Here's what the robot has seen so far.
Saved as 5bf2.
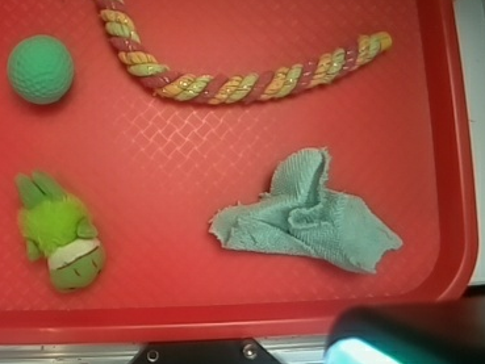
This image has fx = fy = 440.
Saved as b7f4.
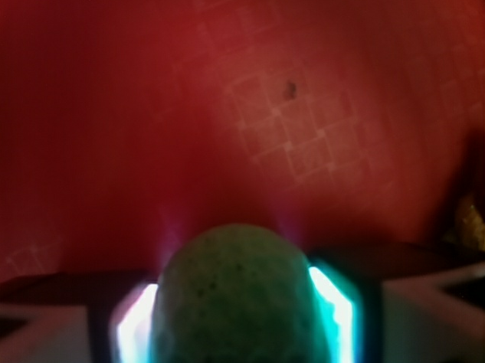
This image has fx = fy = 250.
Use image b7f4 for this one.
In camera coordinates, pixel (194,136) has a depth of 6.6 cm.
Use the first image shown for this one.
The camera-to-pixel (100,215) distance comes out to 26.2 cm.
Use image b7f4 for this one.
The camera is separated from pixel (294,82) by 6.5 cm.
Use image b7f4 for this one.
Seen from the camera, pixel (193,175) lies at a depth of 6.8 cm.
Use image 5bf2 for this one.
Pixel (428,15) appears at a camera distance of 31.4 cm.
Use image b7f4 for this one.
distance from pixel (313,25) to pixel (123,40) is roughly 4.8 cm
